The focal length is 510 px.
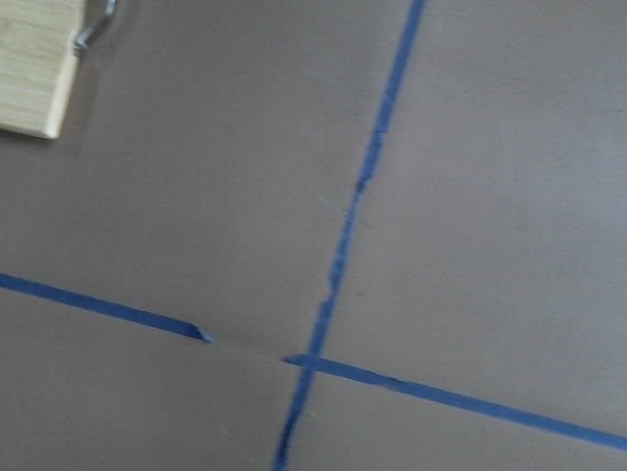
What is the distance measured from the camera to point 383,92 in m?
0.378

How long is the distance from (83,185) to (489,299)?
30.9 centimetres

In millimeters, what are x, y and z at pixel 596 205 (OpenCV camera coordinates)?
(214, -23, 387)

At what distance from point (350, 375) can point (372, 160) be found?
15.9 cm

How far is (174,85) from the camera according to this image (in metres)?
0.368

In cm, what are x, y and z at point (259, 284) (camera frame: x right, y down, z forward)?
(-3.9, 3.6, 36.8)

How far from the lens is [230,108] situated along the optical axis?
14.57 inches

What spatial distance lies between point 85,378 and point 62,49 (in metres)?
0.234

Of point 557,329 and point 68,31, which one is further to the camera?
point 557,329

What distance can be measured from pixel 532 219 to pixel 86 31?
0.356 m

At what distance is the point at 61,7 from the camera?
0.355 meters

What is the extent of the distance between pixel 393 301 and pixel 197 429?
0.556 feet

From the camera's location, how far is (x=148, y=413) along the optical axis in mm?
361

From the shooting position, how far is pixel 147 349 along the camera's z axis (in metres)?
0.362

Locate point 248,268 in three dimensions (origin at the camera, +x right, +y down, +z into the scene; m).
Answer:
(-0.047, 0.024, 0.368)

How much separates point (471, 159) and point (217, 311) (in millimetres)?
219

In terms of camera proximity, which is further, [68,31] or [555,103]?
[555,103]

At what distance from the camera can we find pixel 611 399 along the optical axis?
38.5 centimetres

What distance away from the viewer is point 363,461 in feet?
1.217

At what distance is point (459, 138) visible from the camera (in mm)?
381
